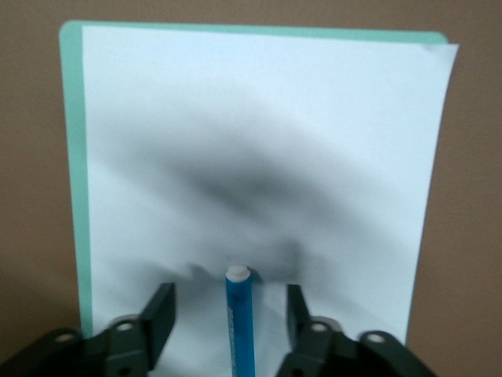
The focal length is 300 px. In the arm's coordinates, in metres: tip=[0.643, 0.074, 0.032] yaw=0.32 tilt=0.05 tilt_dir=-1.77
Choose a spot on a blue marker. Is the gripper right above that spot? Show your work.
Blue marker: pixel (239, 302)
Where the gripper would land: (235, 281)
Error right in the picture ≈ 0.002 m
Error up in the picture ≈ -0.013 m
Picture right, in the arm's axes = (cos(yaw), sin(yaw)) = (cos(0.32), sin(0.32)) = (0.949, 0.315)
Picture up, in the arm's axes = (-sin(yaw), cos(yaw)) = (-0.315, 0.949)
Move = error right × picture right + error up × picture up = 0.002 × (0.949, 0.315) + (-0.013) × (-0.315, 0.949) = (0.006, -0.012) m
Target = tip + move = (0.643, 0.074) + (0.006, -0.012) = (0.649, 0.062) m
Distance to move = √(0.006² + (-0.012)²) = 0.013 m
Lined up (within 0.02 m)? 0.013 < 0.02, so yes
